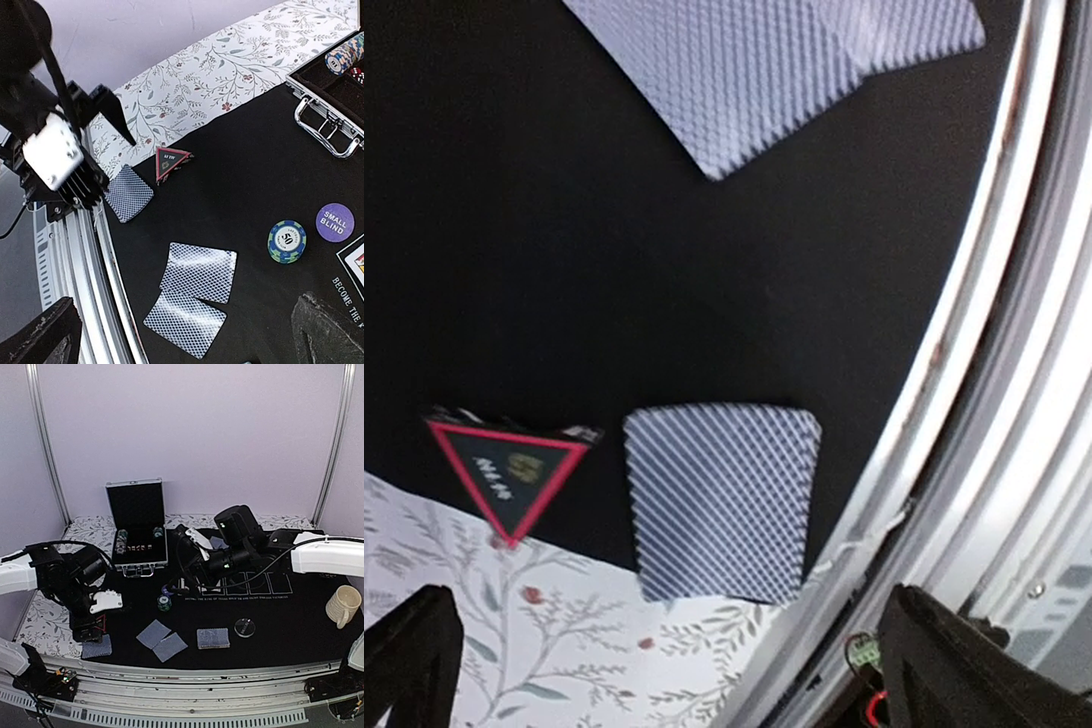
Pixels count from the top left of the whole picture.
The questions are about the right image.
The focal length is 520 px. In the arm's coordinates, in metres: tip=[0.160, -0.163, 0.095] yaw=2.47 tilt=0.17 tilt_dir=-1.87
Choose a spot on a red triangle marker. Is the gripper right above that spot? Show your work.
Red triangle marker: pixel (509, 471)
Going straight down, the gripper lands at: (686, 438)
Error right in the image ≈ -0.064 m
Error up in the image ≈ -0.014 m
Image right, in the arm's axes = (cos(yaw), sin(yaw)) = (cos(2.47), sin(2.47)) = (-0.783, 0.622)
Image up, in the arm's axes = (-sin(yaw), cos(yaw)) = (-0.622, -0.783)
Move = error right × image right + error up × image up = -0.064 × (-0.783, 0.622) + (-0.014) × (-0.622, -0.783) = (0.059, -0.029) m
Goal = tip + move = (0.160, -0.163) + (0.059, -0.029) = (0.219, -0.192) m
Distance to move = √(0.059² + (-0.029)²) = 0.066 m
Lined up (within 0.02 m)? 0.066 ≥ 0.02, so no
